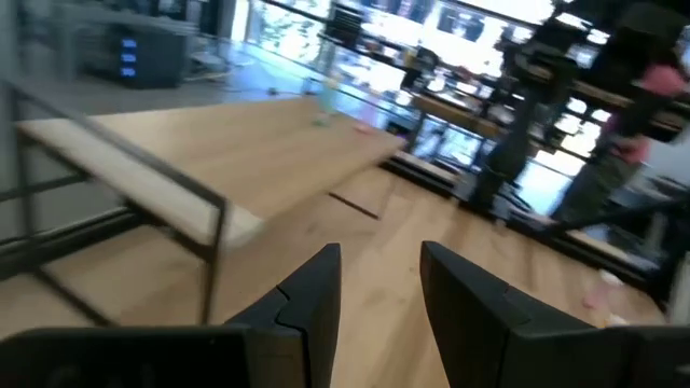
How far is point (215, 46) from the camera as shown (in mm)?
4102

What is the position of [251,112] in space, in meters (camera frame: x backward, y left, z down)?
(-0.442, 0.122, -0.107)

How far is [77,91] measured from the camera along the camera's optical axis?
2.69 meters

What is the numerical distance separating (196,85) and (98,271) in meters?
3.83

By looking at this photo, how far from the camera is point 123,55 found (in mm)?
3018

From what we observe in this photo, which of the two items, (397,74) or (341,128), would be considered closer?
(341,128)

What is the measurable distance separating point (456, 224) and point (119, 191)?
1.960ft

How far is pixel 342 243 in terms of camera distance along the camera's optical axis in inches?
20.44

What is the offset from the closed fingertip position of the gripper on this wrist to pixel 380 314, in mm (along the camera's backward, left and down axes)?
(-305, -28, 119)

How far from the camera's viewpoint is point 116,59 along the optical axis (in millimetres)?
3059

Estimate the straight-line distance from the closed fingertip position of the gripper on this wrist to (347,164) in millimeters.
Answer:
289

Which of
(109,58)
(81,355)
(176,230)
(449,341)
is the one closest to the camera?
(81,355)

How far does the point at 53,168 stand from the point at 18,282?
0.395 ft

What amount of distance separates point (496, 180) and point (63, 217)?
28.72 inches

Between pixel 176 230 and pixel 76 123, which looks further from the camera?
pixel 76 123

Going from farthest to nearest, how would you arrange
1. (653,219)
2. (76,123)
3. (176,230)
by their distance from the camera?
(653,219) > (76,123) > (176,230)

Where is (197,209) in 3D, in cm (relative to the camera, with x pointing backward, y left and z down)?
(-23.4, 10.1, 0.8)

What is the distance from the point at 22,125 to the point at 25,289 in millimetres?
148

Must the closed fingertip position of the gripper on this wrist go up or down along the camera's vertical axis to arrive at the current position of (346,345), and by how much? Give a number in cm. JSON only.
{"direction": "down", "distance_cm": 13.4}

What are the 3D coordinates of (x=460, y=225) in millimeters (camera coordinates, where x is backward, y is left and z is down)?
(-698, -225, 57)

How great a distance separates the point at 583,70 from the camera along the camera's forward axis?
15.80 inches

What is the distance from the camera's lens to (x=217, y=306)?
0.35 metres

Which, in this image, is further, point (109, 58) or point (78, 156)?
point (109, 58)

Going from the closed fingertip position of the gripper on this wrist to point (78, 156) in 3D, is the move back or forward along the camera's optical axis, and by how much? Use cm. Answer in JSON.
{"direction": "forward", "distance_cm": 13.8}

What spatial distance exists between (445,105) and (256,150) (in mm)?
2029

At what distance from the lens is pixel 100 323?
0.30 metres

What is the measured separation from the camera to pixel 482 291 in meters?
0.07
